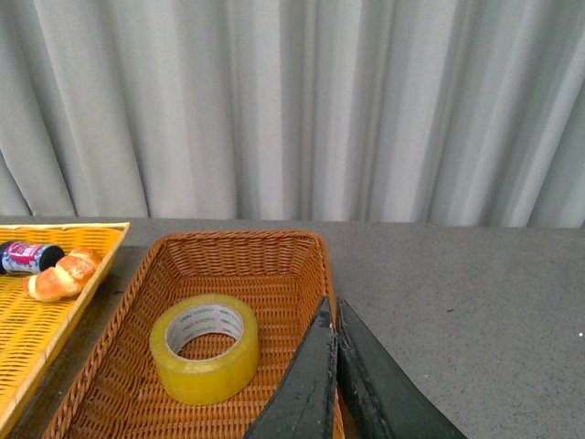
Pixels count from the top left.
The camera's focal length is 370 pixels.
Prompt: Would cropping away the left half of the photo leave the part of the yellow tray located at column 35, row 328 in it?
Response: no

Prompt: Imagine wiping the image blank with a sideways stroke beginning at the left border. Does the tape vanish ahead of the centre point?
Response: yes

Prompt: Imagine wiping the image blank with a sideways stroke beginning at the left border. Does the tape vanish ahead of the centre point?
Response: yes

